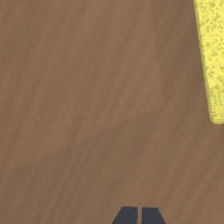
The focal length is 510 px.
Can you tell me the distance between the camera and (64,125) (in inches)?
11.19

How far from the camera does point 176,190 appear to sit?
250 millimetres

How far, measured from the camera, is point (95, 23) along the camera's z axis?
0.27m

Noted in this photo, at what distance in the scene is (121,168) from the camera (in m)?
0.27
